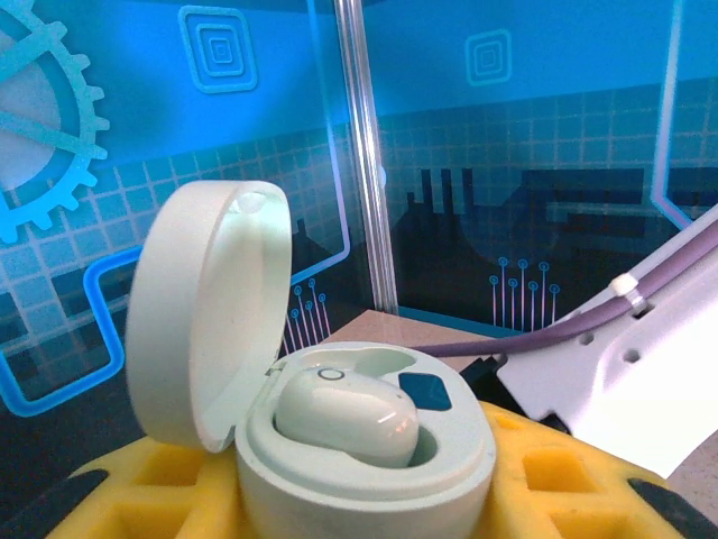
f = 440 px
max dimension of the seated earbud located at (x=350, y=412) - 2.3 centimetres
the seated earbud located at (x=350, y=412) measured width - 1.3 centimetres
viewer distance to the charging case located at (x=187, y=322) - 6.0 centimetres
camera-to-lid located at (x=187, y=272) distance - 6.2 centimetres
